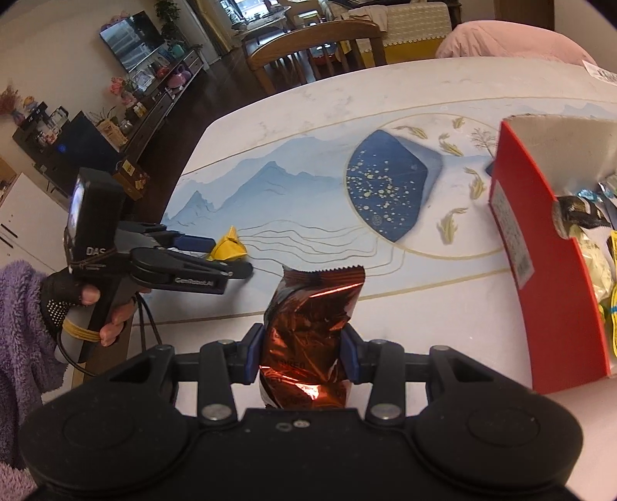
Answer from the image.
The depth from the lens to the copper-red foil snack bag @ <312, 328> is 12 centimeters.
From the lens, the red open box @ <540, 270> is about 16 centimeters away.
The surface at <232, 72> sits 295 centimeters from the camera.
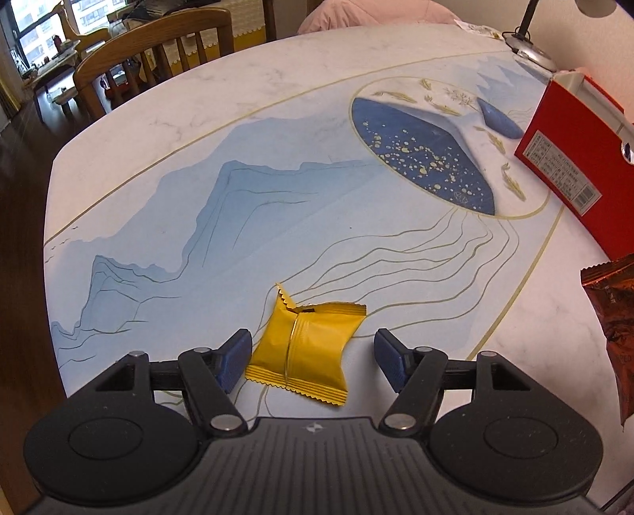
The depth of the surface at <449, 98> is 31 centimeters.
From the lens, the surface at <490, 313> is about 18 centimeters away.
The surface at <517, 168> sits 25 centimeters from the camera.
